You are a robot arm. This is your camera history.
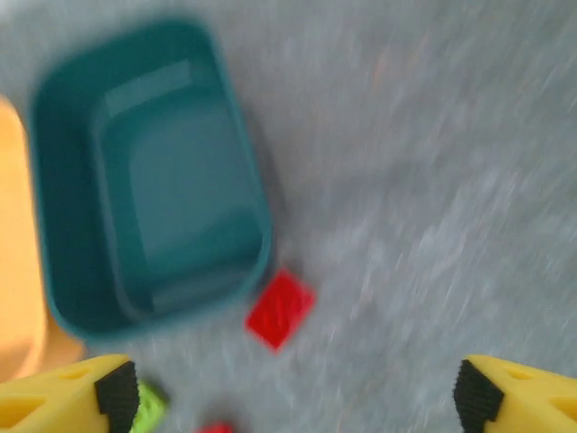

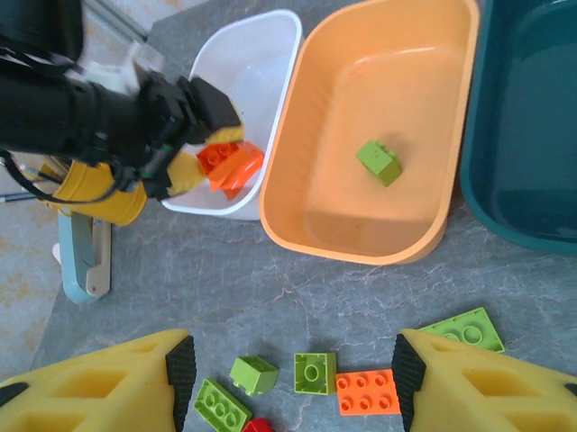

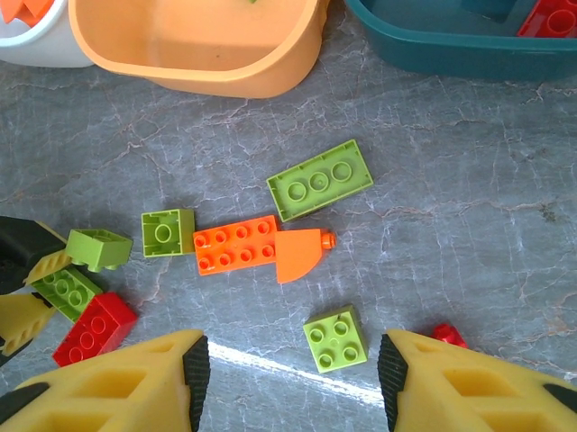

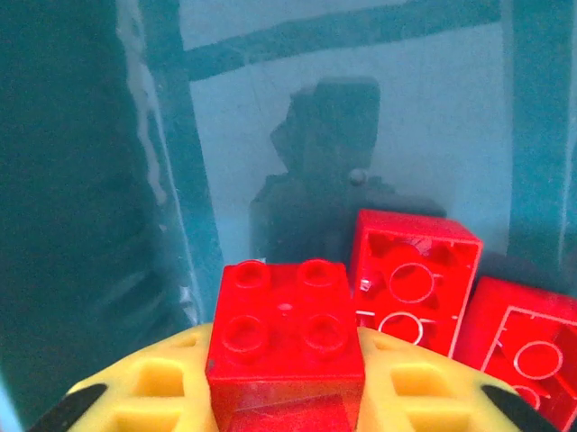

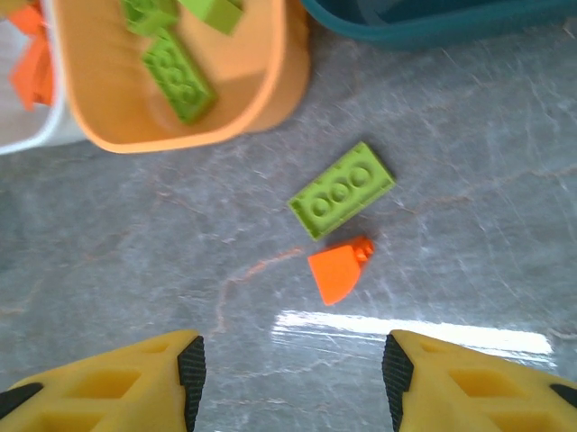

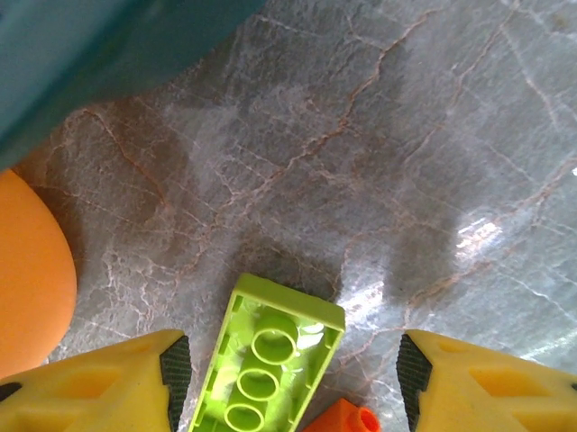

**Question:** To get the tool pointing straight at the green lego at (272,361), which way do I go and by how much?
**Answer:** The in-plane displacement between the gripper axis and the green lego at (272,361) amounts to 6mm to the left and 10mm down.

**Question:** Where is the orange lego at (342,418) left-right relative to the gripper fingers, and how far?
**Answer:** The horizontal offset in the image from the tool tip to the orange lego at (342,418) is 16mm to the right.

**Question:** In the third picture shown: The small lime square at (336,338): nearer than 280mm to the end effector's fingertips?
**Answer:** Yes.

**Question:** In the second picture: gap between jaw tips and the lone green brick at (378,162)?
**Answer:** Measured from the fingertips, the lone green brick at (378,162) is 239mm away.

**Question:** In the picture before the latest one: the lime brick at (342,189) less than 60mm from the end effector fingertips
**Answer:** No.

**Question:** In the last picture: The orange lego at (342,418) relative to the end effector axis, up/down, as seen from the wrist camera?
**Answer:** In the tool frame, the orange lego at (342,418)'s up/down displacement from the approach line is 38mm down.

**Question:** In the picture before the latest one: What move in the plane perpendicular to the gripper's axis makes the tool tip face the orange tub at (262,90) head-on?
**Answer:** To point right at the orange tub at (262,90), I need to shift 15mm to the left and 51mm up.

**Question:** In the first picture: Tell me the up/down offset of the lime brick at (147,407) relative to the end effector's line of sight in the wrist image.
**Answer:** In the tool frame, the up-or-down offset from the tool line to the lime brick at (147,407) is 171mm down.

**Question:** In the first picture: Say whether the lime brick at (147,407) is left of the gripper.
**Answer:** Yes.

